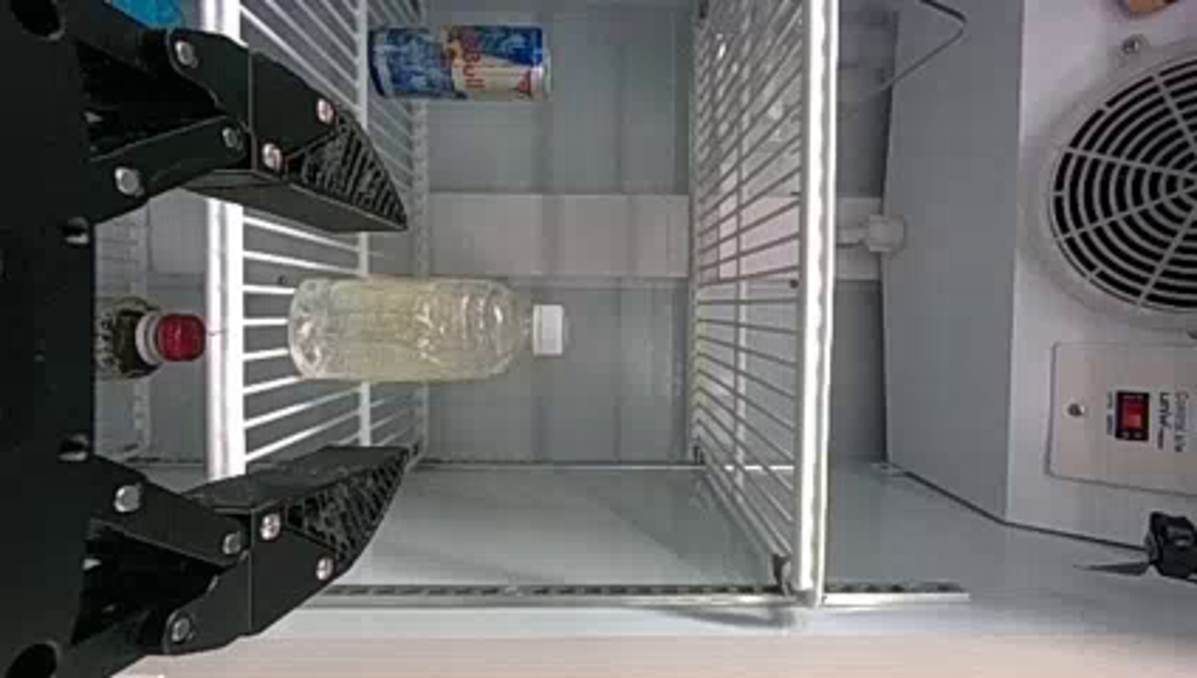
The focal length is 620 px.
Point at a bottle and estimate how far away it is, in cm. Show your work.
Position in the image: (379, 329)
Edge pixels: (289, 330), (563, 330)
Span in pixels = 563 - 289 = 274 px
Physical span ≈ 15.1 cm
Distance = focal length * physical span / span in pixels = 620 * 15.1 / 274 = 34.2 cm
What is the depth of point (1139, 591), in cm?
34.5
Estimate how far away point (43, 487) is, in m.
0.079
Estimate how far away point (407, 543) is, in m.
0.414
